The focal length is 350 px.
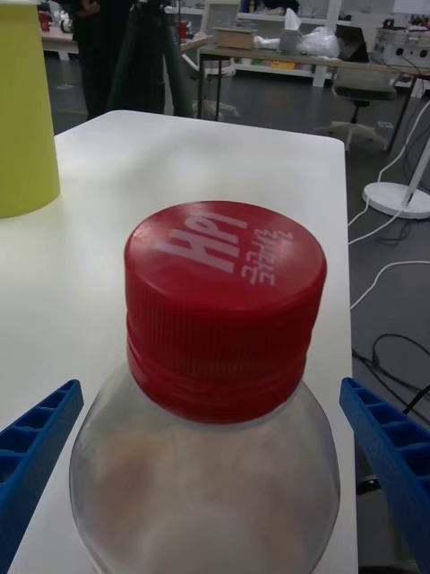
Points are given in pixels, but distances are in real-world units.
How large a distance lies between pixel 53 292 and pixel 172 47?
123.5cm

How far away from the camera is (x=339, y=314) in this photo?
360 mm

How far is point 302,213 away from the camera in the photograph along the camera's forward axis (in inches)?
20.71

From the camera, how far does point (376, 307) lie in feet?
4.911

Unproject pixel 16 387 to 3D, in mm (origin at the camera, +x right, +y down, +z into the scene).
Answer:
(-153, 77, 272)

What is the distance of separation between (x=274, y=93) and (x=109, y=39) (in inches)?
154.40

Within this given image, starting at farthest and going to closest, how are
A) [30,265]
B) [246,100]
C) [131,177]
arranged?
[246,100] > [131,177] > [30,265]

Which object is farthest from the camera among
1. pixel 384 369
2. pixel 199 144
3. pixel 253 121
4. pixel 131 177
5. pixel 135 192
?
pixel 253 121

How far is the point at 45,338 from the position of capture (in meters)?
0.312

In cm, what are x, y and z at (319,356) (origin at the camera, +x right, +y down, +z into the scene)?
(9.5, 6.1, 31.4)

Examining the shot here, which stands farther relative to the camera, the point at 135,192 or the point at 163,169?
the point at 163,169

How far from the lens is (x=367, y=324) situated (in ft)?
4.650

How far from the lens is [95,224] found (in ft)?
1.540

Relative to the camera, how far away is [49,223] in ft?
1.526

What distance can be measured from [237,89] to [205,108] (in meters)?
1.993

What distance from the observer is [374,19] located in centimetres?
246.0

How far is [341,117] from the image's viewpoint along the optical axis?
3.917 m

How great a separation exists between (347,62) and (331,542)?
2.594 meters

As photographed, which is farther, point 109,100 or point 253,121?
point 253,121

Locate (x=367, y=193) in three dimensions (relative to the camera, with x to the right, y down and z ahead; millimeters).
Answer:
(1012, -624, 2297)

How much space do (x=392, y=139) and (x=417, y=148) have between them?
8.60 inches

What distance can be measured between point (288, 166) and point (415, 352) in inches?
39.22

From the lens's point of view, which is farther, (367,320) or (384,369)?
(367,320)
